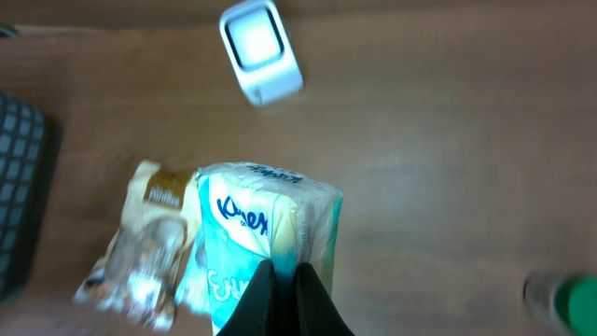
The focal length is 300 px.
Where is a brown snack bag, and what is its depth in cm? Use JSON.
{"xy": [127, 286], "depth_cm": 43.0}
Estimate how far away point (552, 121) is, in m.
0.392
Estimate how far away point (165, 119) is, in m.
0.530
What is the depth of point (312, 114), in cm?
47.1
